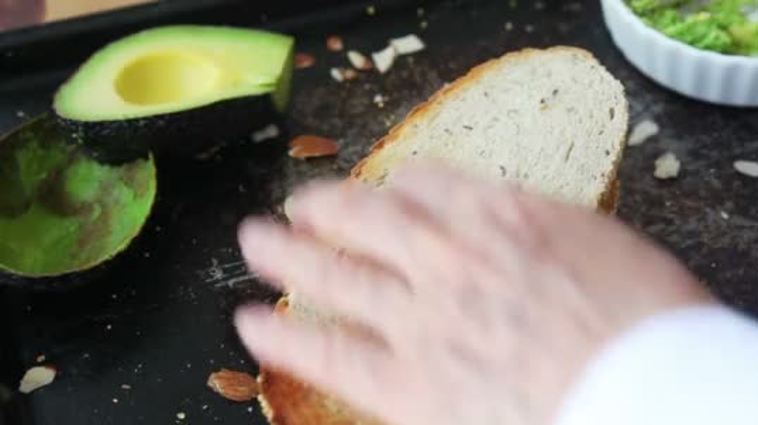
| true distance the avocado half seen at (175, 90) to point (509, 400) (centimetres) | 25.9 |
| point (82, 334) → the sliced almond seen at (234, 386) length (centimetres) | 6.7 |
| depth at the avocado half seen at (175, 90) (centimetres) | 77.9 |
